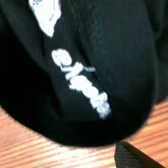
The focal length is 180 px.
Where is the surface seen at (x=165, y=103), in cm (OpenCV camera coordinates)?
(5.3, 1.3, 12.6)

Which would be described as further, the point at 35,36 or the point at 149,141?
the point at 149,141

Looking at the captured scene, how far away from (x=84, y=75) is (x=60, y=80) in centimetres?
1.5

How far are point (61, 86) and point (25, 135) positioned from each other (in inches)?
2.99

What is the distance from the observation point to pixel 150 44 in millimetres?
97

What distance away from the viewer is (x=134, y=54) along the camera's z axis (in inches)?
3.84

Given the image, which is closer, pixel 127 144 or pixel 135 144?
pixel 127 144

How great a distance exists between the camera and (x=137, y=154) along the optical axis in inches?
3.08

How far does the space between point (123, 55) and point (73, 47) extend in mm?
27

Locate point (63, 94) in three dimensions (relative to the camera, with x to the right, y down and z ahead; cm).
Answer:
(-1.3, 0.7, 11.0)

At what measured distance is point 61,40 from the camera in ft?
0.320

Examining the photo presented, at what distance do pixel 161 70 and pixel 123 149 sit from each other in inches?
2.09

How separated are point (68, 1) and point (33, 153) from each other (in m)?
0.136

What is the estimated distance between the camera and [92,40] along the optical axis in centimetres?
9.4

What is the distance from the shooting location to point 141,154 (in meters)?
0.079

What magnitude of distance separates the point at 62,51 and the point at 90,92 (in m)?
0.029

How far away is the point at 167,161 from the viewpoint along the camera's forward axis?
0.479ft

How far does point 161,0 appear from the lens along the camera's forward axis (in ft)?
0.310

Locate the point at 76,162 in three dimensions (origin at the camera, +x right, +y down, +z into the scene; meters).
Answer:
(-0.007, 0.070, 0.160)

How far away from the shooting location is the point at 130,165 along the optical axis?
0.081 m

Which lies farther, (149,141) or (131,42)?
(149,141)

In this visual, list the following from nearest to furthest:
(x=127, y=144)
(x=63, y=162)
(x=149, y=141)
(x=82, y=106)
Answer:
(x=127, y=144), (x=82, y=106), (x=149, y=141), (x=63, y=162)

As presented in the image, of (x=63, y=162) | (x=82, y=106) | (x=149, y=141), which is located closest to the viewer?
(x=82, y=106)
